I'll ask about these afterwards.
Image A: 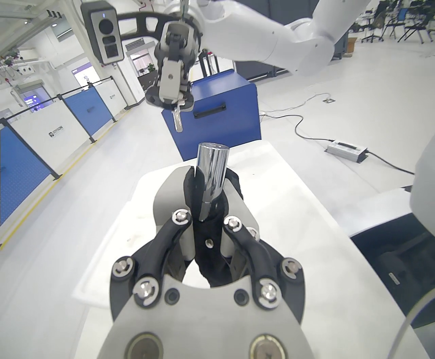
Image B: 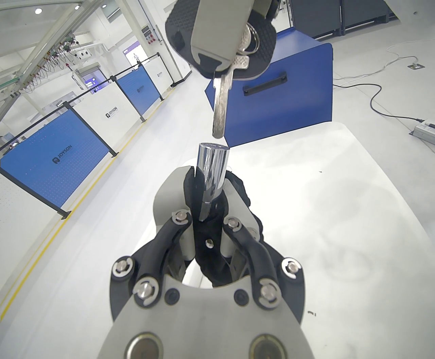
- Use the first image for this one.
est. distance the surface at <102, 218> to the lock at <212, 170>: 1.8 metres
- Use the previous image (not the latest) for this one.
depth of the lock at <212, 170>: 0.1 metres
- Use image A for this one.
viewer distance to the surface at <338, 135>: 1.5 metres
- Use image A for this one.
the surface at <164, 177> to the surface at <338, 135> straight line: 1.7 metres
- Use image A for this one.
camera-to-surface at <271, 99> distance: 2.7 metres
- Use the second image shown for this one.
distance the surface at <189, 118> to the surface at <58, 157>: 2.2 metres
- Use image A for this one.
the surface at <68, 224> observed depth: 1.7 metres
